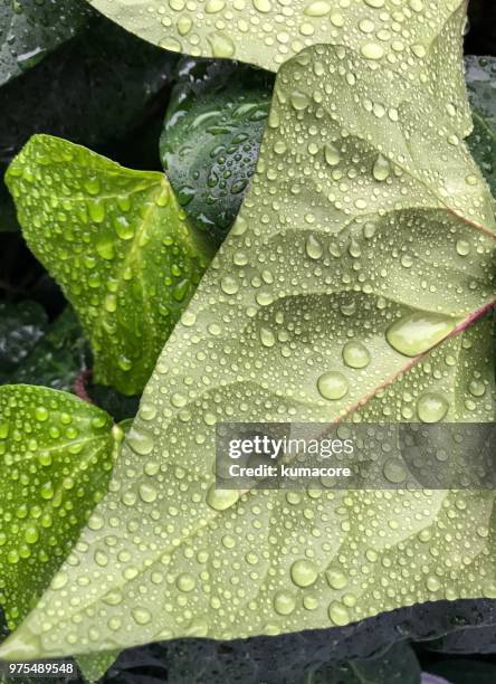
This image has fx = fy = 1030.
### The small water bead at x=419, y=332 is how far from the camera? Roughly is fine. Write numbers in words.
Twelve centimetres.

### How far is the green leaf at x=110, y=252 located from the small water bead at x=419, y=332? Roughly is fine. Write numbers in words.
Four centimetres.

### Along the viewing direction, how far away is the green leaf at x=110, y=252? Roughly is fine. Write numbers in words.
Thirteen centimetres.

